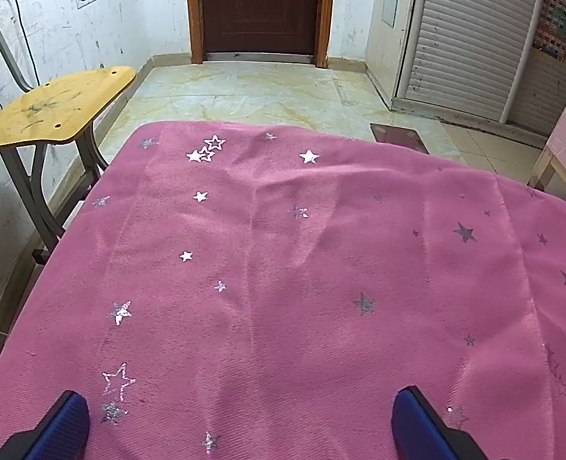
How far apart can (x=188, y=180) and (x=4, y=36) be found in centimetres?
110.5

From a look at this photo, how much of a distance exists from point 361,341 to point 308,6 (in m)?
2.481

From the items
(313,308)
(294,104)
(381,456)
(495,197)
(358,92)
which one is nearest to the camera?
(381,456)

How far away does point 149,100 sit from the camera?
187.0cm

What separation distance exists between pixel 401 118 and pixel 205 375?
2037 mm

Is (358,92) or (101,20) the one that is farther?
(358,92)

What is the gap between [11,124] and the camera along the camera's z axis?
2.108ft

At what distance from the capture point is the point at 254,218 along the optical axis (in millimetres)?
164

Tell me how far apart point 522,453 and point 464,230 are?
11.1 centimetres

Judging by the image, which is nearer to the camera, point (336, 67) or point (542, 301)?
point (542, 301)

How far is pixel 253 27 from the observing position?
7.169ft

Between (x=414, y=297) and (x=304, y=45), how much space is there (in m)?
2.501

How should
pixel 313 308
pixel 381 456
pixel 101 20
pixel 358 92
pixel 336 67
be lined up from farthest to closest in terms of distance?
pixel 336 67 > pixel 358 92 > pixel 101 20 > pixel 313 308 > pixel 381 456

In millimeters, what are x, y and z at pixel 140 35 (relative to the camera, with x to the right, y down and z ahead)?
(-840, -1277, 1984)

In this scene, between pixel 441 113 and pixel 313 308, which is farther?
pixel 441 113

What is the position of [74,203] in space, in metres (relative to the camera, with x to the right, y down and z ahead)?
(-0.583, -0.096, 0.923)

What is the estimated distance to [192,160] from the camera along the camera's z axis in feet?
0.632

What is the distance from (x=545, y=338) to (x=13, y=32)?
131.5 cm

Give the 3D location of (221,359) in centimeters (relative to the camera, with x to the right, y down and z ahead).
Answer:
(-2.0, 4.3, 11.6)

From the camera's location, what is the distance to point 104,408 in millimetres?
98

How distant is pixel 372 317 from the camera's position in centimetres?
13.4

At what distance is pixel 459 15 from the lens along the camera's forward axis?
150.9 cm

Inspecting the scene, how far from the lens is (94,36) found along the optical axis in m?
1.368
